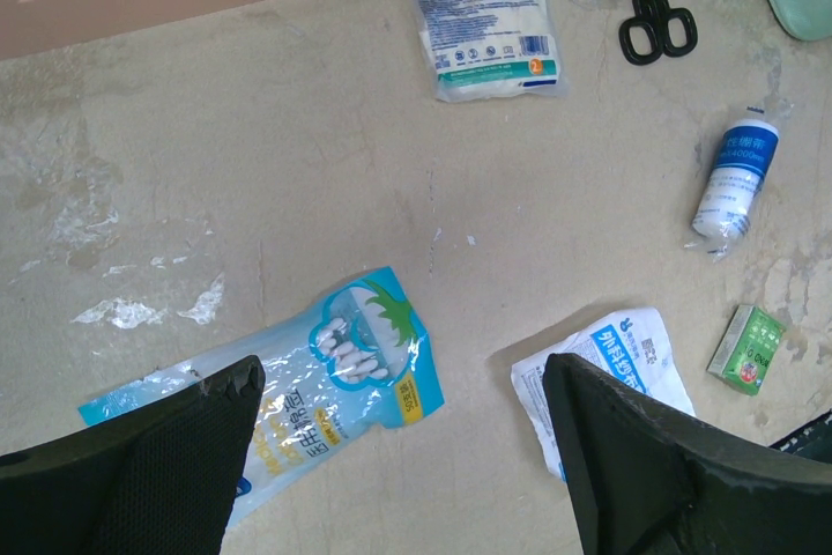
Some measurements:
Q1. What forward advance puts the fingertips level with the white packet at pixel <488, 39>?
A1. 22.3 centimetres

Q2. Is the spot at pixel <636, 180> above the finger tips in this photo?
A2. yes

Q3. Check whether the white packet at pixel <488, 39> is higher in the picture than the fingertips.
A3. yes

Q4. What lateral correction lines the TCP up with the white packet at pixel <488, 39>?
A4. 3.7 centimetres right

